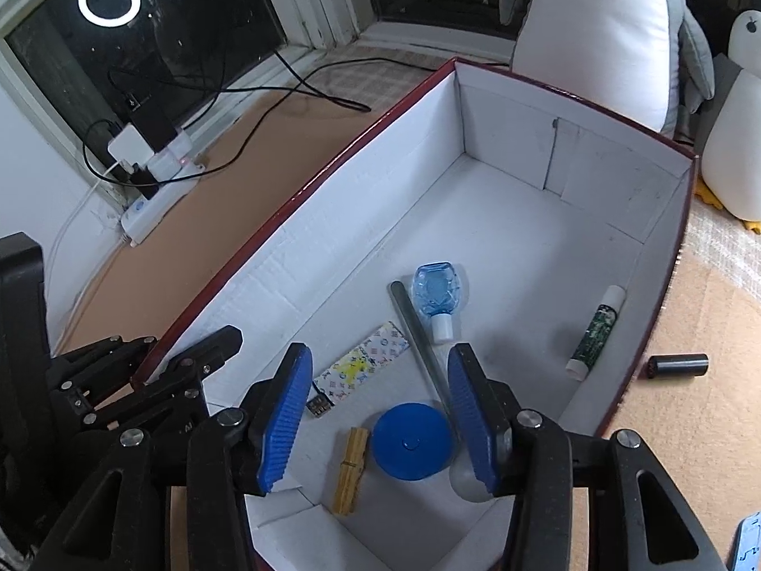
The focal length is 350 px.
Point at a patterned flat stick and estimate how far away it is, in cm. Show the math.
Pixel: (363, 366)
Edges: (342, 355), (363, 382)
Size in pixels = sqrt((363 - 342)^2 + (382 - 355)^2) = 34 px
Physical size: about 2.3 cm
Depth = focal length * physical size / size in pixels = 350 * 2.3 / 34 = 23.7 cm
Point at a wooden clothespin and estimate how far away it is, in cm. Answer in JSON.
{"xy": [349, 470], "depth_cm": 19.0}
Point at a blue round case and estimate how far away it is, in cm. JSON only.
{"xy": [411, 439], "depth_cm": 19.0}
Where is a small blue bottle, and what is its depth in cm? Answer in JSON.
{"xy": [438, 293], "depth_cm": 23.5}
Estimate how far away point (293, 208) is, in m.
0.19
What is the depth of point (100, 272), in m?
0.36
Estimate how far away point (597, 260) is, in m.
0.23
